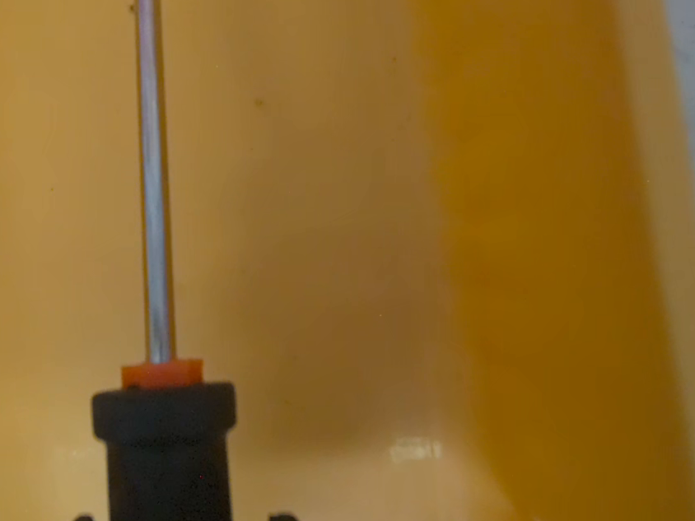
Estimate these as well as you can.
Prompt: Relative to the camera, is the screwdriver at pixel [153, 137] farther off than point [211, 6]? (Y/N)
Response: N

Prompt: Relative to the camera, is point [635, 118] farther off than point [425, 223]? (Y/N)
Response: N

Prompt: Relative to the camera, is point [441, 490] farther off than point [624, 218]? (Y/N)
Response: Y

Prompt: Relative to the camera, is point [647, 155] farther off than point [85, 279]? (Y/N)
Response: N

